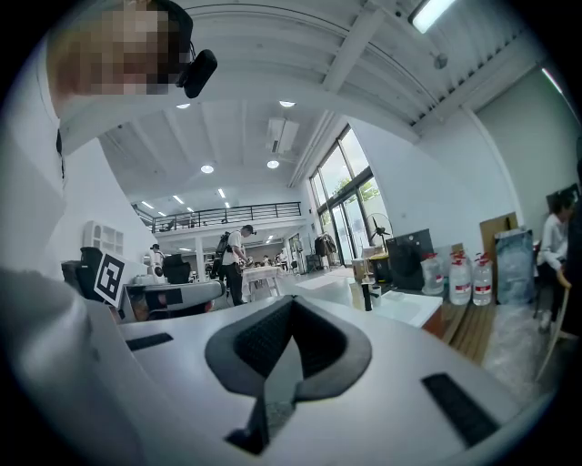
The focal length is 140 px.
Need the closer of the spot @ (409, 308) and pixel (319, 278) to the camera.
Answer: The spot @ (409, 308).
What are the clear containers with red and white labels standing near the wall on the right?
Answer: Large plastic bottles
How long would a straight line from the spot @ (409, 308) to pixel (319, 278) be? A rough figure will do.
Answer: 12 feet.
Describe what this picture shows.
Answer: A fisheye view of a bright, white, high-ceilinged workspace with tall windows, a railed upper level, several people, and a dark gripper over a pale surface in front.
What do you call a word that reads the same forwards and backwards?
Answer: A palindrome
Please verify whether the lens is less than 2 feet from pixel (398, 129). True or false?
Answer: False.
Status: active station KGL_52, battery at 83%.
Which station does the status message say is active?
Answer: The active station is KGL_52.
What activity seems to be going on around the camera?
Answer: Someone wearing headgear seems to be working with a gripper device while other people stand or sit around the room.
